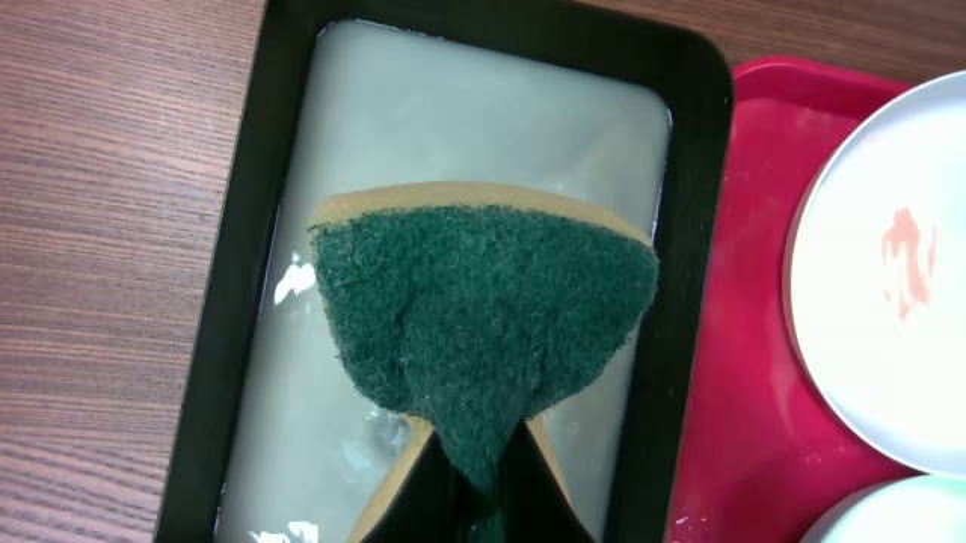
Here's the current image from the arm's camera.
how much do i slide the jaws over and up or down so they're lined up on the red tray at x=773, y=462 Answer: right by 14.2 cm, down by 11.6 cm
how much do i slide the jaws over and up or down so they're lined up on the green scouring sponge at x=488, y=278 Answer: right by 0.2 cm, up by 3.9 cm
would 20 cm of forward travel leave the gripper short of the red tray at x=773, y=462
Write 1 for yes and 0 for no. Answer: 0
